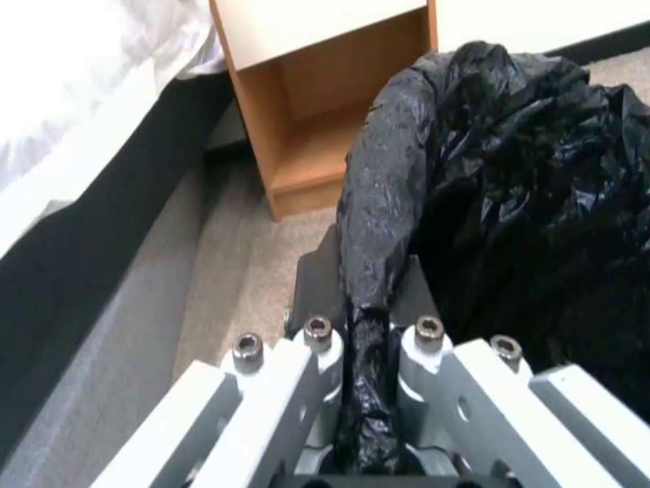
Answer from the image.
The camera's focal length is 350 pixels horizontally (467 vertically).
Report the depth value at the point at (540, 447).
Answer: The point at (540, 447) sits 6.0 cm from the camera.
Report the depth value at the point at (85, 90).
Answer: The point at (85, 90) sits 37.3 cm from the camera.
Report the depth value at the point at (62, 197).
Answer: The point at (62, 197) sits 33.4 cm from the camera.
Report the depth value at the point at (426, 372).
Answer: The point at (426, 372) sits 8.8 cm from the camera.
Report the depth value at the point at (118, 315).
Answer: The point at (118, 315) sits 47.3 cm from the camera.
